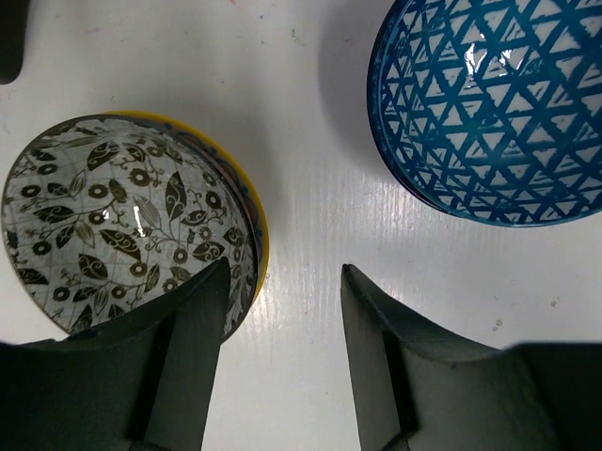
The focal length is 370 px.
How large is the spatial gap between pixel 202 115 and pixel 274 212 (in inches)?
2.78

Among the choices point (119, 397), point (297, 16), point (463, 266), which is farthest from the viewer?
point (463, 266)

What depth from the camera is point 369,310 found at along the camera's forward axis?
95 millimetres

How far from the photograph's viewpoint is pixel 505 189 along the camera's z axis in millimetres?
178

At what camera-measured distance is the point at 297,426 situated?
267 millimetres

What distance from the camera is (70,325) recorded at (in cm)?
18.0

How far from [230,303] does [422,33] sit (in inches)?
6.05

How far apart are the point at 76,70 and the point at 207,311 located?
0.174 m

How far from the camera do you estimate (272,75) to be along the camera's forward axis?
0.683ft

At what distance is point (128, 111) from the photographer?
0.667 ft

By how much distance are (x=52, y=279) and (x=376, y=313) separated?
0.167 meters

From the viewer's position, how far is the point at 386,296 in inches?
4.23

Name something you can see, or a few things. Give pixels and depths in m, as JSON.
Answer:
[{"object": "blue triangle-patterned bowl", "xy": [494, 103], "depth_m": 0.190}]

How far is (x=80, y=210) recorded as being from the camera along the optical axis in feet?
0.626

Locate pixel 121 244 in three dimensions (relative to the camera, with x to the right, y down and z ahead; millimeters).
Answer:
(-100, 9, 206)

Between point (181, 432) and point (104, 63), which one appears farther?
point (104, 63)

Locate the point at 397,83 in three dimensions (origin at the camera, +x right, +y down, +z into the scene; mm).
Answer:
(45, -67, 169)
